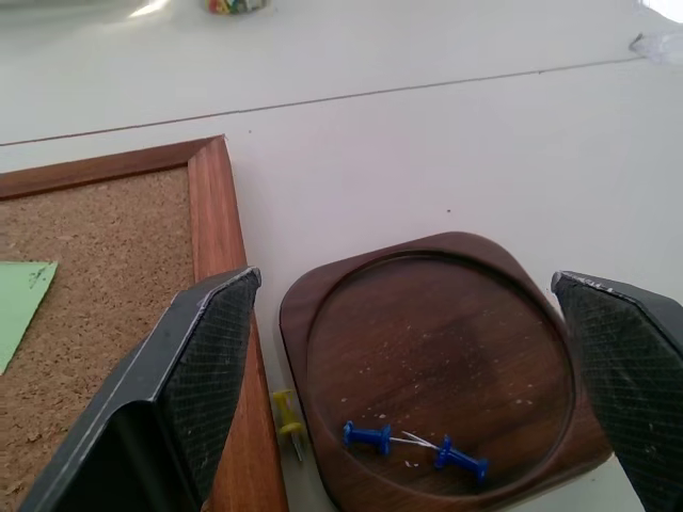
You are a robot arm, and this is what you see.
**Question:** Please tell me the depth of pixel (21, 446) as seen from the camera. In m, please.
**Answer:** 0.117 meters

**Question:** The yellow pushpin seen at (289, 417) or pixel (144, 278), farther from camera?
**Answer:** pixel (144, 278)

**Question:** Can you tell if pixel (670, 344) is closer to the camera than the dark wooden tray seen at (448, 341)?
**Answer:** yes

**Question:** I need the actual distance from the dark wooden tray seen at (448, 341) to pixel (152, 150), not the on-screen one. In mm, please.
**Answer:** 160 millimeters

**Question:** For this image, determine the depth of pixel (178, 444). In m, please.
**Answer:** 0.061 meters

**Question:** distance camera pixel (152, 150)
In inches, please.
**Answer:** 7.9 inches

